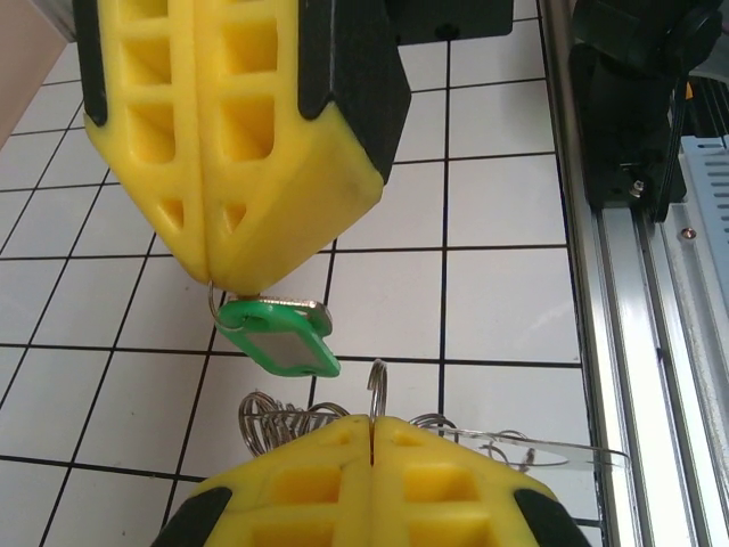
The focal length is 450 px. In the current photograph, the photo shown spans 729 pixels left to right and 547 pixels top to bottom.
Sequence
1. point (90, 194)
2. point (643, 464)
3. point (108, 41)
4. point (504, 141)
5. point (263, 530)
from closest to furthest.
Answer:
point (263, 530) → point (108, 41) → point (643, 464) → point (504, 141) → point (90, 194)

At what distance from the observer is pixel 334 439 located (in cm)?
8.1

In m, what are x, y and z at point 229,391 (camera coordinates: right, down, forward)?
(-0.109, 0.095, 0.370)

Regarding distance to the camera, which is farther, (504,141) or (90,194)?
(90,194)

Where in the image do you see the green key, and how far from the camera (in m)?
[279, 342], 0.104 m

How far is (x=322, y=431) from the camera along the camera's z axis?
0.083m

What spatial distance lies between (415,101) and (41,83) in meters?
0.581

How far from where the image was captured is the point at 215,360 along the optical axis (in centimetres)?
38.6

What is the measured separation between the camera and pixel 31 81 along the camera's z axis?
0.674 metres

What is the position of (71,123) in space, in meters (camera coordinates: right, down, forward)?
(-0.394, -0.206, 0.603)

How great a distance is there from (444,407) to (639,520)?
0.133m

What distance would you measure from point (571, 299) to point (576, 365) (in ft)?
0.171

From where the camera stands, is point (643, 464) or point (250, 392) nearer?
point (643, 464)

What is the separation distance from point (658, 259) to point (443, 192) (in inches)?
7.16

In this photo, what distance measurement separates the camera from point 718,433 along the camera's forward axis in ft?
0.927

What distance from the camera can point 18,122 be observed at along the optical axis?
2.081 feet

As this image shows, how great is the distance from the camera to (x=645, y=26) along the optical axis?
0.294 m

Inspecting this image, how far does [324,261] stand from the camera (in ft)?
1.343
